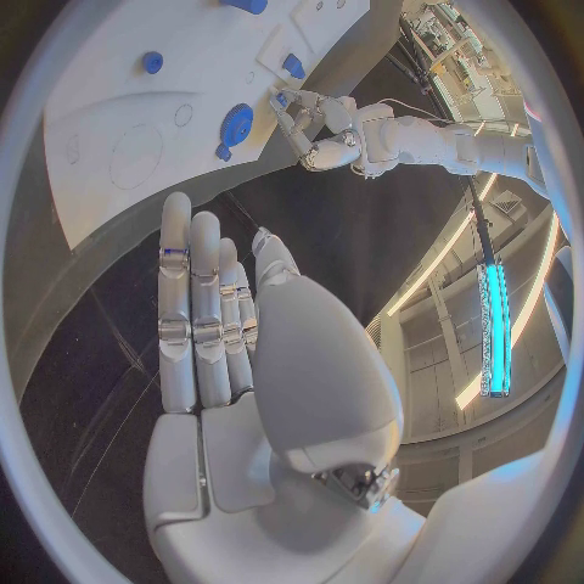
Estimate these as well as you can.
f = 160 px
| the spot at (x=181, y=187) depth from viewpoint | 0.217 meters |
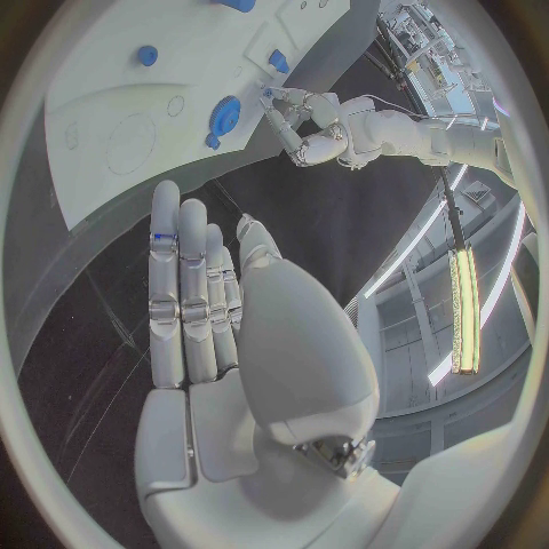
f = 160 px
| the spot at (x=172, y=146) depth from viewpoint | 0.164 meters |
